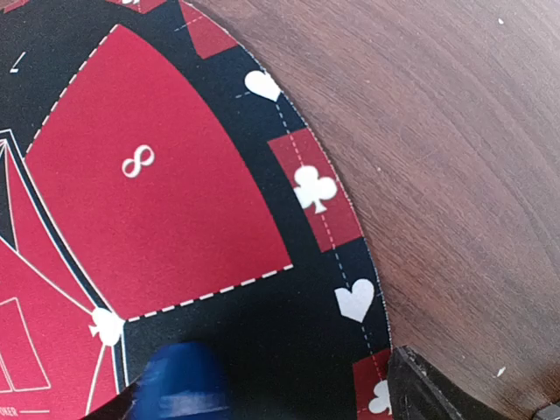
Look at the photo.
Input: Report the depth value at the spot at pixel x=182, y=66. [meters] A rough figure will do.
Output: approximately 0.10 m
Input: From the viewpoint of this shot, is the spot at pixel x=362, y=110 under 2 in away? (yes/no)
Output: no
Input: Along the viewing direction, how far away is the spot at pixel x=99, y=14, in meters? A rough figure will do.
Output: approximately 0.11 m
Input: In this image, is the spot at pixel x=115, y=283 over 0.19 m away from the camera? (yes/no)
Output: no
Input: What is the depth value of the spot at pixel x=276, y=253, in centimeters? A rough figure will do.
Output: approximately 10 cm
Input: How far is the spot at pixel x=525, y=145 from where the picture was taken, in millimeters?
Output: approximately 105 mm
